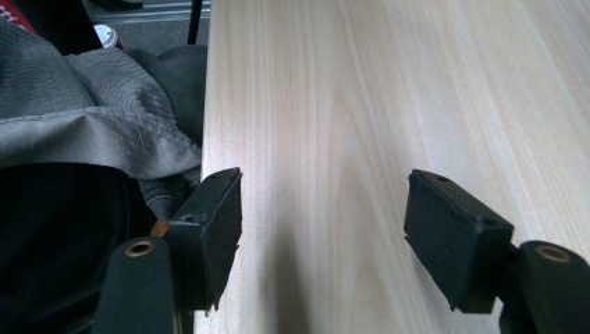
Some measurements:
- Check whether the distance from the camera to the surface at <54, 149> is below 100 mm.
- no
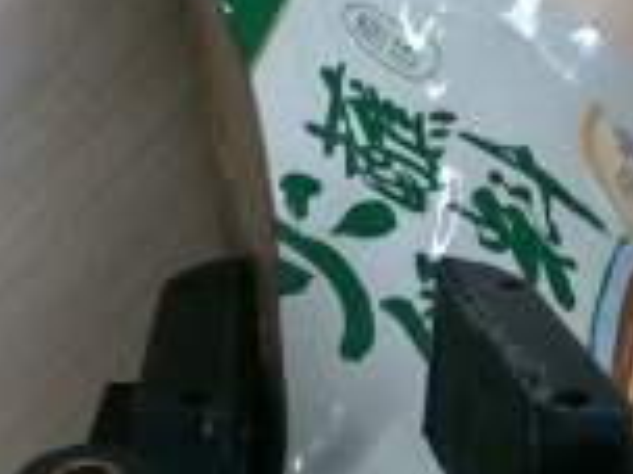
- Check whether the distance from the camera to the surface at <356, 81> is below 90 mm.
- no
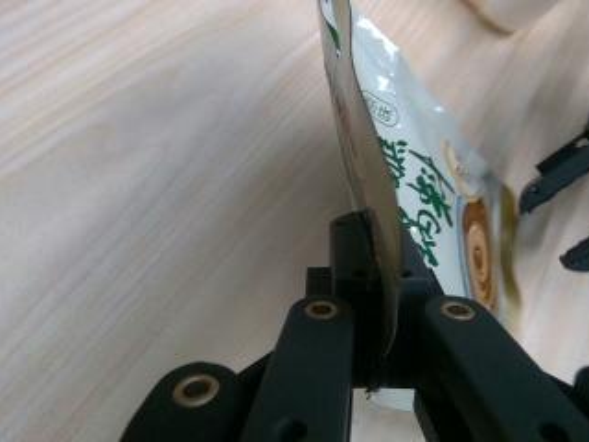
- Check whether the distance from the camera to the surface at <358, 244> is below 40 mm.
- no
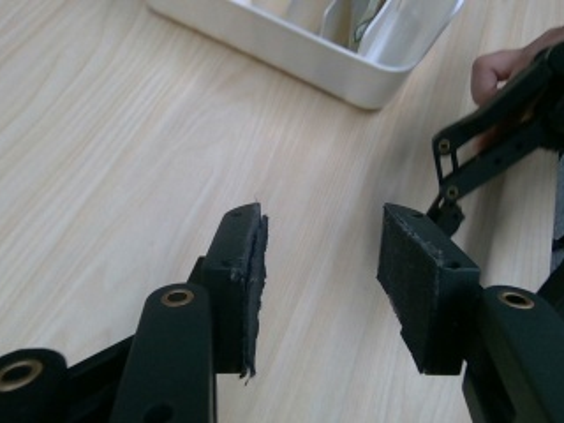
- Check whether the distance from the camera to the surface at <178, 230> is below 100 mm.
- no
